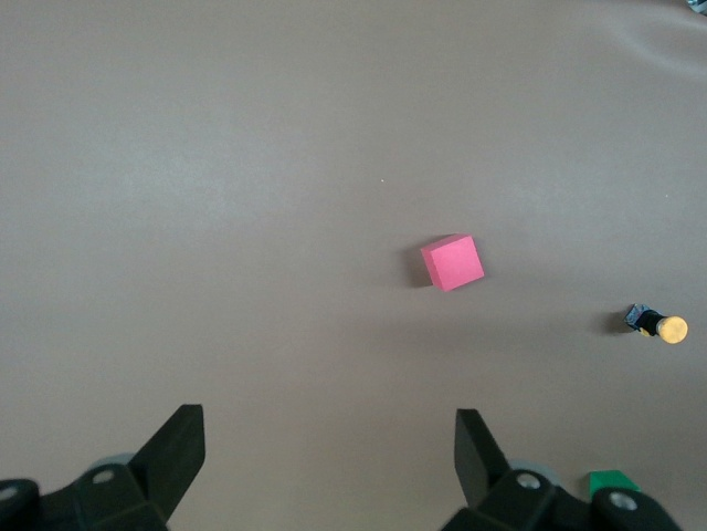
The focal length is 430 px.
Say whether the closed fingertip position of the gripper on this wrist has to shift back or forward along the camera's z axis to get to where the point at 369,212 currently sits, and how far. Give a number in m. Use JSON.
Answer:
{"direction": "forward", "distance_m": 0.453}

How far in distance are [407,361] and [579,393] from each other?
0.927 ft

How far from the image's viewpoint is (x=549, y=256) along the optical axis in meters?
0.642

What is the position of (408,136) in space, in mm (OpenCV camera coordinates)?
(73, -190, 608)

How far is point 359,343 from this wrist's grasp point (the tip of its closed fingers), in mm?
477

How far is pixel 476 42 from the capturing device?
59.8 cm

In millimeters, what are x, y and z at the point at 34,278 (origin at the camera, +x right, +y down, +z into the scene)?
(-454, 11, 597)

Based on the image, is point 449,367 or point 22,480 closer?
point 22,480

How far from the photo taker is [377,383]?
648mm

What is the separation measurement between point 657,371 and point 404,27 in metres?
0.652

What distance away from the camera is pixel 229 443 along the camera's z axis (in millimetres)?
644

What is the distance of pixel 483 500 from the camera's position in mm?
97

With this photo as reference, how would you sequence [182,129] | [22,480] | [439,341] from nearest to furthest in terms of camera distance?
[22,480]
[182,129]
[439,341]

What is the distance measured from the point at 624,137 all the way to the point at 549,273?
0.745ft

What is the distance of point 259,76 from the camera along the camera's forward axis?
58.5 centimetres

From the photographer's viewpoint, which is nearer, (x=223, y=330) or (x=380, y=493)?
(x=223, y=330)

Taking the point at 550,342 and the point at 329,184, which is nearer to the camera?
the point at 329,184

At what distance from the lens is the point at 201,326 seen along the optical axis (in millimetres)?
621

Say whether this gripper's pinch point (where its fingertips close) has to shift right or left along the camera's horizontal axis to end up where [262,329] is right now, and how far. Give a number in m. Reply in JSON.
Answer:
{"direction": "left", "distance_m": 0.128}

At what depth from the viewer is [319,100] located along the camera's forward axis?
594 mm

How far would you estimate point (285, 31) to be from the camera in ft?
1.903

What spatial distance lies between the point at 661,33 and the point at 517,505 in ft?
2.476

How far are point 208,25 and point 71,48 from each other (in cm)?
18.3

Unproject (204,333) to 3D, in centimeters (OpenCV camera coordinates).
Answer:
(-22.1, 9.2, 62.2)

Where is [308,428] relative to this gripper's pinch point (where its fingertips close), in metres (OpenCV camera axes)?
(-0.063, 0.178, 0.486)

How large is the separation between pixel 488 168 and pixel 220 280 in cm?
42.0

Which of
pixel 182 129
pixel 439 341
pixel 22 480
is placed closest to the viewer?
pixel 22 480
